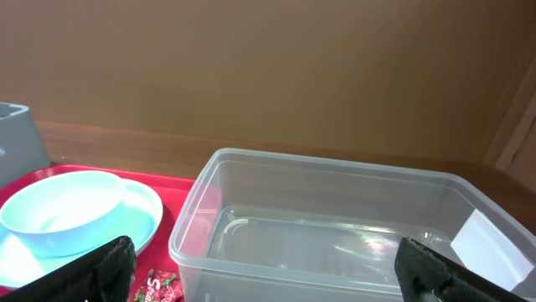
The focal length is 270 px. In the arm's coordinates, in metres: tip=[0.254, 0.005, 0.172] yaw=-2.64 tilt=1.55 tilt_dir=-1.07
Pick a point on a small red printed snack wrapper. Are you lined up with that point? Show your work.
Small red printed snack wrapper: pixel (161, 289)
Where the gripper would land if lowered vertically: below the picture
Error right in the picture ≈ -0.085 m
Error up in the picture ≈ 0.107 m
Picture right, in the arm's axes = (cos(yaw), sin(yaw)) = (cos(-2.64), sin(-2.64)) = (-0.877, -0.481)
Picture up, in the arm's axes = (-sin(yaw), cos(yaw)) = (0.481, -0.877)
Move = error right × picture right + error up × picture up = -0.085 × (-0.877, -0.481) + 0.107 × (0.481, -0.877) = (0.126, -0.053) m
Goal = tip + move = (0.254, 0.005) + (0.126, -0.053) = (0.380, -0.048) m
Length of the move = √(0.126² + (-0.053)²) = 0.137 m
Lined up (within 0.02 m)? 0.137 ≥ 0.02, so no
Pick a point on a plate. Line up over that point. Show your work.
Plate: pixel (25, 267)
Where the gripper would land if lowered vertically: below the picture
Error right in the picture ≈ -0.231 m
Error up in the picture ≈ 0.127 m
Picture right, in the arm's axes = (cos(yaw), sin(yaw)) = (cos(-2.64), sin(-2.64)) = (-0.877, -0.481)
Picture up, in the arm's axes = (-sin(yaw), cos(yaw)) = (0.481, -0.877)
Move = error right × picture right + error up × picture up = -0.231 × (-0.877, -0.481) + 0.127 × (0.481, -0.877) = (0.264, 0.000) m
Goal = tip + move = (0.254, 0.005) + (0.264, 0.000) = (0.518, 0.005) m
Length of the move = √(0.264² + 0.000²) = 0.264 m
Already lined up (within 0.02 m)? 0.264 ≥ 0.02, so no
